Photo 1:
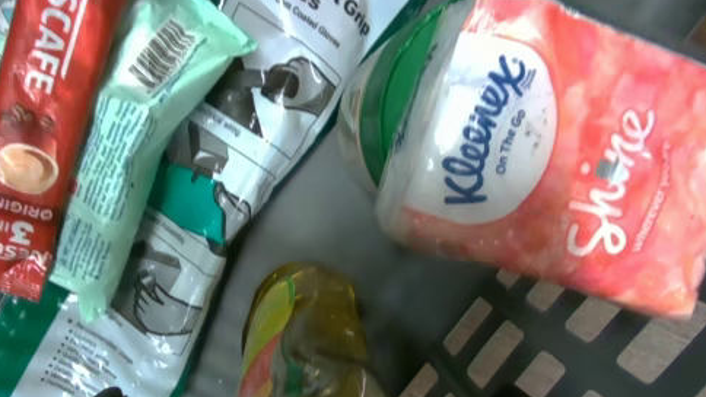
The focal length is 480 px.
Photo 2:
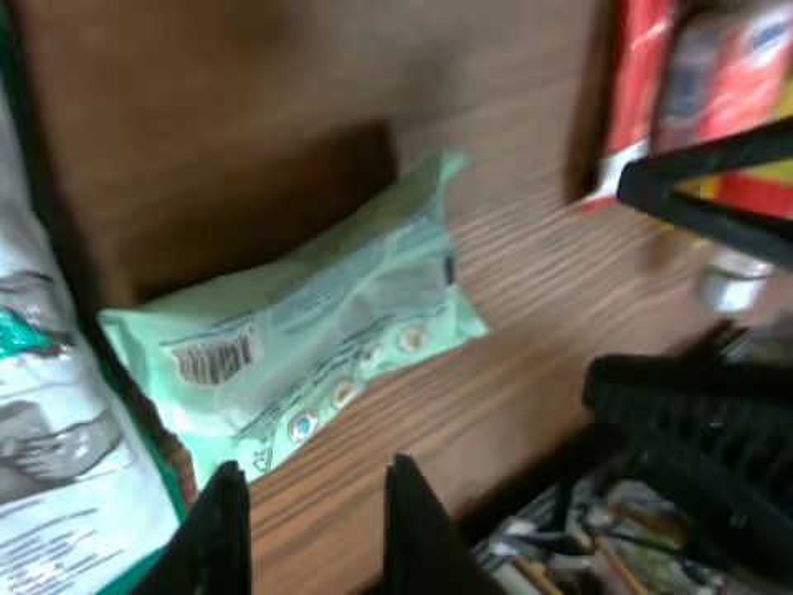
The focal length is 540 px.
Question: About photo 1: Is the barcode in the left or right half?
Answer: left

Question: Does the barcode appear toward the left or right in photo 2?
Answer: left

